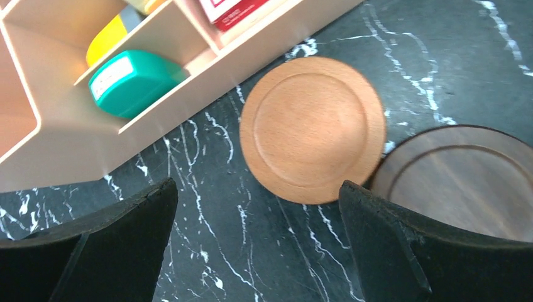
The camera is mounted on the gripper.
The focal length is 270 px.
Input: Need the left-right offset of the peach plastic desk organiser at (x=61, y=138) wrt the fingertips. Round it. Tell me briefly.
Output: Just about 10 centimeters left.
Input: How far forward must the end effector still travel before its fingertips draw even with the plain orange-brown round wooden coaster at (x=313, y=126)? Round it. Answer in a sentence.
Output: I'd say 4 centimeters.
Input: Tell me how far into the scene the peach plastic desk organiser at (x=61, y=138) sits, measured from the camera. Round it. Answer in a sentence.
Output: That's 14 centimeters.
